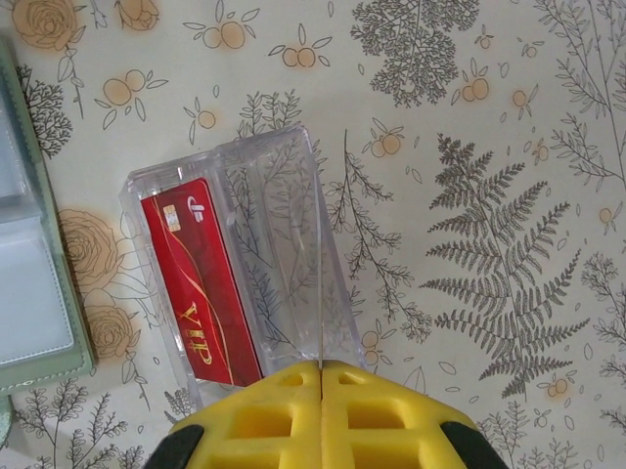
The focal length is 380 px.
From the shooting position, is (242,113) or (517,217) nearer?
(242,113)

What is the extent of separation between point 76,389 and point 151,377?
0.114 ft

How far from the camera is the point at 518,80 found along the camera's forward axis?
21.0cm

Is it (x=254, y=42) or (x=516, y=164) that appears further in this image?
(x=516, y=164)

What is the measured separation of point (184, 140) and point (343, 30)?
3.83 inches

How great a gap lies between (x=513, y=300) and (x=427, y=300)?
53 mm

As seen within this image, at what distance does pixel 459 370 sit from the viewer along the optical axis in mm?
217

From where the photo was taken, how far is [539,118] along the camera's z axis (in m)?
0.21

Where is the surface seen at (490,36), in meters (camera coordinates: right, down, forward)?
(0.095, -0.108, 0.206)

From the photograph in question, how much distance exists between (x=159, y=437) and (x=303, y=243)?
0.402ft

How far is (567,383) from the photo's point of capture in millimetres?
229

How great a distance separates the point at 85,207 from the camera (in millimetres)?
179

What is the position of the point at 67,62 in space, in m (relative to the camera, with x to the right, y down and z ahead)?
(-0.114, -0.079, 0.173)

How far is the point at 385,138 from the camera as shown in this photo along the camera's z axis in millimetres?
200

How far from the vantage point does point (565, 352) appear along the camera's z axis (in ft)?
0.75

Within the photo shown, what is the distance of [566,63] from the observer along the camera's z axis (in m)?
0.21

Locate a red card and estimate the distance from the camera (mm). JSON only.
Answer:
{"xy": [201, 283], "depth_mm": 156}

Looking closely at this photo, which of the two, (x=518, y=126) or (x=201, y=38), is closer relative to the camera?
(x=201, y=38)
